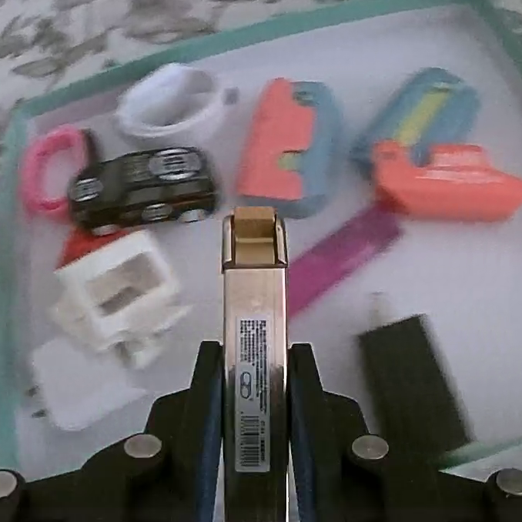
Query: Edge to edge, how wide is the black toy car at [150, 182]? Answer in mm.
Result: 33
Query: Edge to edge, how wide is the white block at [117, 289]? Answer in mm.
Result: 54
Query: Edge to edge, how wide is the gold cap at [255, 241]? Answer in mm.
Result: 15
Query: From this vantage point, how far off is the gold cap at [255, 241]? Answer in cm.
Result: 12.2
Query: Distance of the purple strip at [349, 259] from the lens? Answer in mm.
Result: 199
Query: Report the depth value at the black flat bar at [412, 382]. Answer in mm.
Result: 146
